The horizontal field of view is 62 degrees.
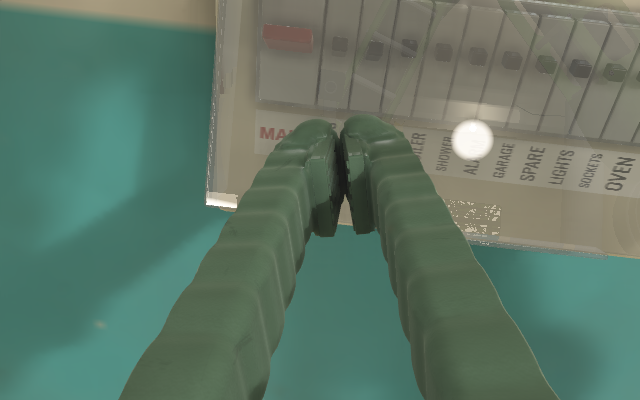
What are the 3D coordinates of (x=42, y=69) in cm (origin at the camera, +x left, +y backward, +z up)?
(20.4, -39.2, 9.6)

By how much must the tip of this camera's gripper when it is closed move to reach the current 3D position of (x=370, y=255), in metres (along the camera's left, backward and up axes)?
(-0.035, -0.235, -0.063)

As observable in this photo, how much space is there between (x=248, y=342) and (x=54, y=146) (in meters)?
0.376

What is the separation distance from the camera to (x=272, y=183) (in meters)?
0.185

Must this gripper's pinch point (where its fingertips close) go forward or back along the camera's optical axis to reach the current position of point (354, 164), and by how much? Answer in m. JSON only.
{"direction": "back", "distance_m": 0.038}

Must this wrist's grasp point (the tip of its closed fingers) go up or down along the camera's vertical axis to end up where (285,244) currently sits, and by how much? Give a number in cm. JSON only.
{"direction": "down", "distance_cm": 2.8}

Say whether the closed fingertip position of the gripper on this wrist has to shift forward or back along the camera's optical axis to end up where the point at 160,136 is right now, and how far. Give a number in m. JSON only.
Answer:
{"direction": "forward", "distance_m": 0.183}

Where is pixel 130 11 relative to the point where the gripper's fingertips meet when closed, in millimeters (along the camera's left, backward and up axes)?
(139, -132, 114)

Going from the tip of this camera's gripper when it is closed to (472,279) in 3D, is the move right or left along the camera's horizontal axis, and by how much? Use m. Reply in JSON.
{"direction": "right", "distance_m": 0.023}

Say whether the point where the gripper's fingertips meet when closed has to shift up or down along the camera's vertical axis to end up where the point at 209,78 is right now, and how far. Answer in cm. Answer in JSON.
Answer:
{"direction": "up", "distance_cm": 7.3}

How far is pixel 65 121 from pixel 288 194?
31.0 centimetres

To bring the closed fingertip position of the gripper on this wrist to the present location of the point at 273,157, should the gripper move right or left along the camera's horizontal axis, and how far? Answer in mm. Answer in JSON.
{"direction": "left", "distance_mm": 28}

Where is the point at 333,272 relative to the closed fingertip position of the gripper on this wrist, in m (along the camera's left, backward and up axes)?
(-0.002, -0.249, -0.080)

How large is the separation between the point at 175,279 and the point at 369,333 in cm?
19.3

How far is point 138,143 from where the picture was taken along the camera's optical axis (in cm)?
42.1

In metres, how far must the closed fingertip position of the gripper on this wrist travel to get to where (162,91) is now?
0.216

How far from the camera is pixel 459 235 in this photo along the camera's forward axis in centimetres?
13.3

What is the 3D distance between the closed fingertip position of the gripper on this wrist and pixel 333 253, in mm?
245

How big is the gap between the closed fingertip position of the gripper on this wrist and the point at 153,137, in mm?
234

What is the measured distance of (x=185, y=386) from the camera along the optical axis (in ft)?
0.311
